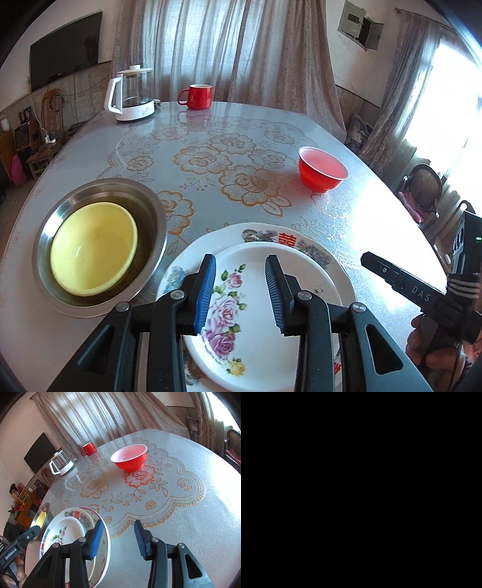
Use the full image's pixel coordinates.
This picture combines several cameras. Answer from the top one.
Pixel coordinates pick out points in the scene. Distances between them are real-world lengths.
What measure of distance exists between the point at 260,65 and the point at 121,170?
1.684 metres

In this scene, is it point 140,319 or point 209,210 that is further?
point 209,210

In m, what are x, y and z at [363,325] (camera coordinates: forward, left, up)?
(0.053, -0.051, -0.047)

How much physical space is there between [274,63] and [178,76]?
34.66 inches

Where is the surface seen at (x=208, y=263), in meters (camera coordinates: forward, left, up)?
(0.108, 0.019, -0.032)

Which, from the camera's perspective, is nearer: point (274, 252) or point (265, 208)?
point (274, 252)

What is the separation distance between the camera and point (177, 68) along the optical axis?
1223 mm

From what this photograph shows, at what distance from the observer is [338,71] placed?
5.235ft

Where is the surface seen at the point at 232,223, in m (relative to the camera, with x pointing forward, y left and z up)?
(0.255, 0.009, -0.018)

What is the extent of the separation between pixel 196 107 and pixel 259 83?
4.132 ft

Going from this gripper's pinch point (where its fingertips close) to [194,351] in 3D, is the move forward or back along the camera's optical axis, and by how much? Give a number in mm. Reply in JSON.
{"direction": "back", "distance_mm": 24}

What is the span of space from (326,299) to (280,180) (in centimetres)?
23.8

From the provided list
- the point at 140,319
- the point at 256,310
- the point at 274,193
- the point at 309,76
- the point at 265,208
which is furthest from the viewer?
the point at 309,76

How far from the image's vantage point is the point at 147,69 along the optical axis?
14.61 inches

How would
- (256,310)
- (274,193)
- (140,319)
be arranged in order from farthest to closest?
(274,193) → (256,310) → (140,319)

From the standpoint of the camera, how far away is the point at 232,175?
0.331m

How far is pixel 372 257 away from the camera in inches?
6.42

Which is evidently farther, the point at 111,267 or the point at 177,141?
the point at 177,141

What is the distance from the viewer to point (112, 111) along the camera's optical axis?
14.82 inches

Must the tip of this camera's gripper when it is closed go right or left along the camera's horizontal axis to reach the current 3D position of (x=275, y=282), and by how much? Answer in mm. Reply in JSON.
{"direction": "right", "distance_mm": 19}

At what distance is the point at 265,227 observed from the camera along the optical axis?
20.6 centimetres

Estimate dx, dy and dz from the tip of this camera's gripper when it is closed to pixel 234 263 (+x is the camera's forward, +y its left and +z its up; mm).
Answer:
(52, 6, -20)

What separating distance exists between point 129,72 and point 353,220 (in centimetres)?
67.0

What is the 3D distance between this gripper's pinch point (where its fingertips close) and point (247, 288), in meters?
0.063

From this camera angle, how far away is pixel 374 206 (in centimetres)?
36.4

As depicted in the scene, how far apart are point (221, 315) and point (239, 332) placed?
0.025 m

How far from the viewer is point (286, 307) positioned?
72 millimetres
